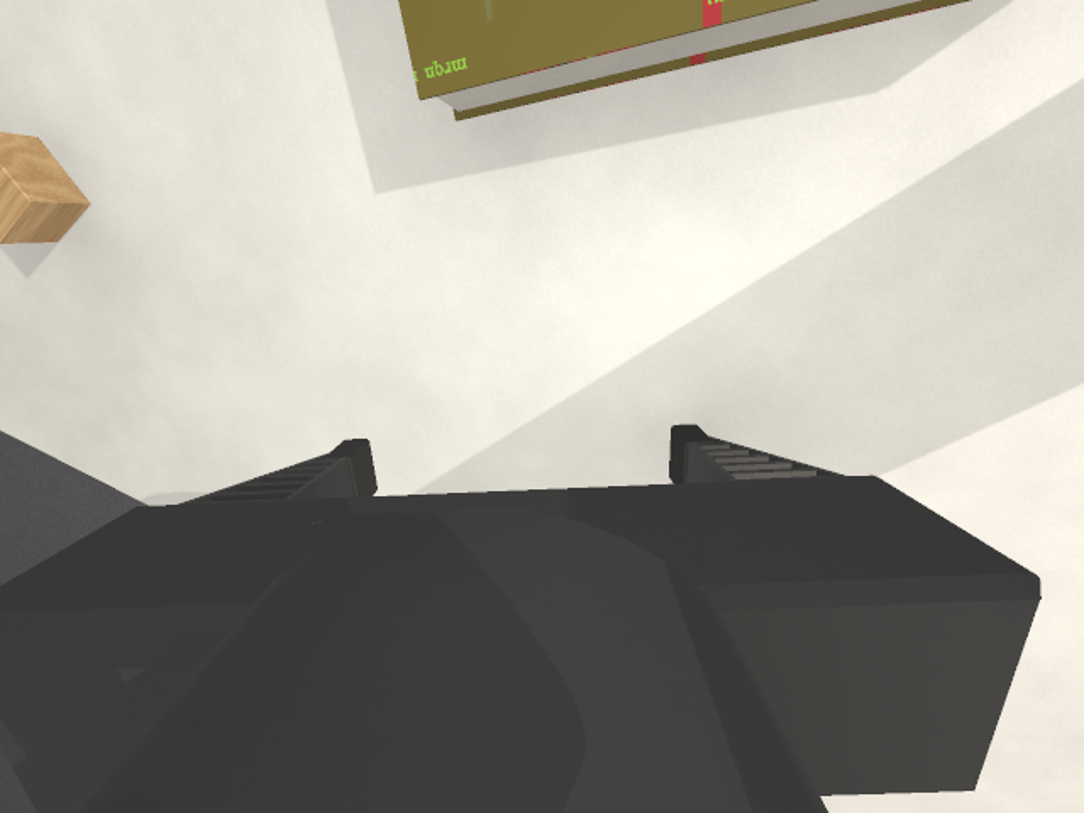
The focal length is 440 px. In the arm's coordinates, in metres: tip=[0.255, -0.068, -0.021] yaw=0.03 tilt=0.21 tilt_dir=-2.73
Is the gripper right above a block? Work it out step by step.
Block: at (34, 193)
Spot straight below the gripper: (530, 440)
Error right in the picture ≈ -0.159 m
Error up in the picture ≈ 0.091 m
Picture right, in the arm's axes = (cos(yaw), sin(yaw)) = (cos(0.03), sin(0.03)) = (1.000, 0.030)
Picture up, in the arm's axes = (-sin(yaw), cos(yaw)) = (-0.030, 1.000)
Move = error right × picture right + error up × picture up = -0.159 × (1.000, 0.030) + 0.091 × (-0.030, 1.000) = (-0.162, 0.086) m
Goal = tip + move = (0.255, -0.068) + (-0.162, 0.086) = (0.093, 0.018) m
Distance to move = √((-0.162)² + 0.086²) = 0.183 m
Lined up (within 0.02 m)? 0.183 ≥ 0.02, so no
